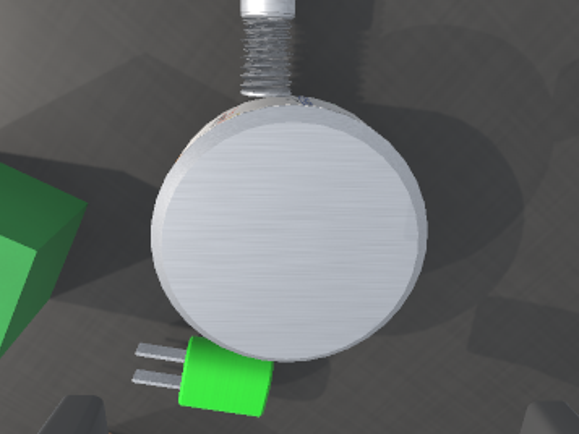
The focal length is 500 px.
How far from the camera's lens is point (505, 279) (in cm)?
19.5

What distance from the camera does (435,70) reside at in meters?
0.168

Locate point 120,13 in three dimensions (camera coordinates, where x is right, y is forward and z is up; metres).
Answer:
(-0.053, 0.157, 0.063)

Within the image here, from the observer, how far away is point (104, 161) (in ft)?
0.563

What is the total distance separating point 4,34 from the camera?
0.157 meters

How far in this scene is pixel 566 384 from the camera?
0.701 feet

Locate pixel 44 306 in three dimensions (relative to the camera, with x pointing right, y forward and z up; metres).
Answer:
(-0.096, 0.189, -0.036)

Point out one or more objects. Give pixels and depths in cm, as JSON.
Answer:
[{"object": "plug", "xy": [211, 376], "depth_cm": 18.0}, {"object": "can", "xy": [287, 230], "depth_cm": 14.6}]

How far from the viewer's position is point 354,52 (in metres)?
0.165

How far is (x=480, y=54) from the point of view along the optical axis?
0.549 feet

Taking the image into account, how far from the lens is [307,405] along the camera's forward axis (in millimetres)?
211
